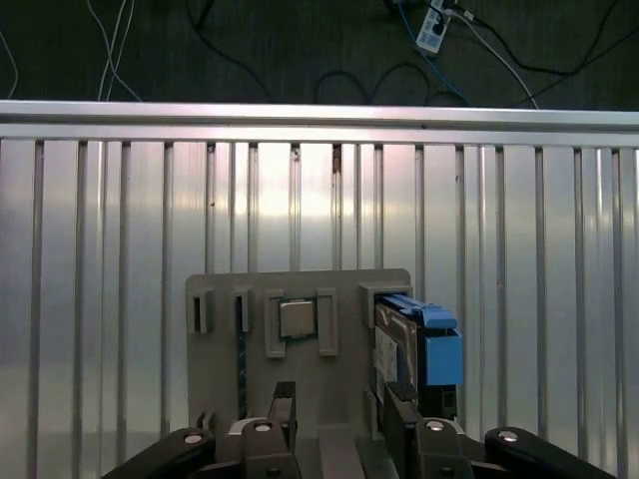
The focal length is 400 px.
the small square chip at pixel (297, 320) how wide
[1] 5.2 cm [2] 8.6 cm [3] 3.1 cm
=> [3] 3.1 cm
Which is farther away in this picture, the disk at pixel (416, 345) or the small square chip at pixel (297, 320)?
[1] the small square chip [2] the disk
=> [1] the small square chip
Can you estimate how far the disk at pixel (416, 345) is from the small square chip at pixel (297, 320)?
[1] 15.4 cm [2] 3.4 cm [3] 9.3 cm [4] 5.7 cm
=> [1] 15.4 cm
